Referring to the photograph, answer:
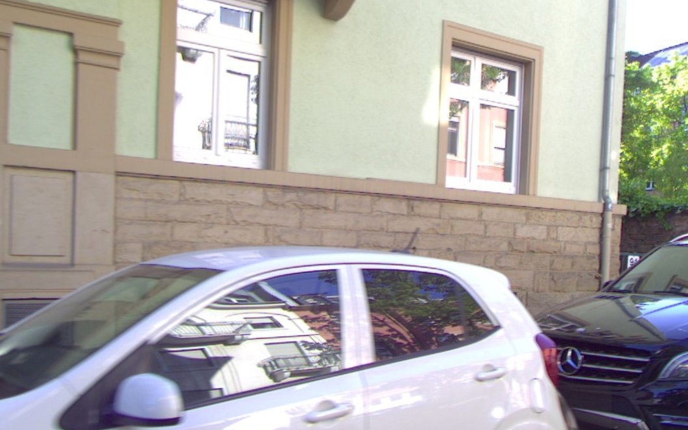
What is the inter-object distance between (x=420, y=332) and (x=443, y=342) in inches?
11.4

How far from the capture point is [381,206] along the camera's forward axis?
25.7 ft

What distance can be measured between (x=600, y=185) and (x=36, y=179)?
7.92m

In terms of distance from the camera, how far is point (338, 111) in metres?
7.56

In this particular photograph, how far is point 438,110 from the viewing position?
8.37 m

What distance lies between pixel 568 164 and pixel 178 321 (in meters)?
8.47

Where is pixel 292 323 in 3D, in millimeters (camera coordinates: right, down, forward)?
(-230, 461, 2793)

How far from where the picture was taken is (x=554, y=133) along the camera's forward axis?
9592 mm

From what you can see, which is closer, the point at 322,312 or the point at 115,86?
the point at 322,312

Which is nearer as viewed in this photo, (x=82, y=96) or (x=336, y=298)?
(x=336, y=298)

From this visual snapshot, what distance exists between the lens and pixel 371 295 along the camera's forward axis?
2.69 metres

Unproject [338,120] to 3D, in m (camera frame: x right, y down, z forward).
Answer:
(-0.07, -1.06, 7.55)

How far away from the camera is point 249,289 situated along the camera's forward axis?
2394 millimetres

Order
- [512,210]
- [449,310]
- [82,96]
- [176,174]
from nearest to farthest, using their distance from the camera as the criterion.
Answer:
[449,310]
[82,96]
[176,174]
[512,210]

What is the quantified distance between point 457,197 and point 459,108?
5.05 feet

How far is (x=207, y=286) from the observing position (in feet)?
7.60

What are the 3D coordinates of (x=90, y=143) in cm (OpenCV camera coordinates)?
(-239, -65, 600)

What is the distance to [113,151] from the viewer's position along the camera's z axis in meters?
6.04

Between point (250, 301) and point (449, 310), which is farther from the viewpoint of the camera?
point (449, 310)

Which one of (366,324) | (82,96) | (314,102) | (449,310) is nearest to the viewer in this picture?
(366,324)

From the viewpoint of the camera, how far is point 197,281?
2.31 meters

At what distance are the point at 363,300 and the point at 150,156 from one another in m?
4.13

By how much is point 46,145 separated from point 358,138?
347 centimetres
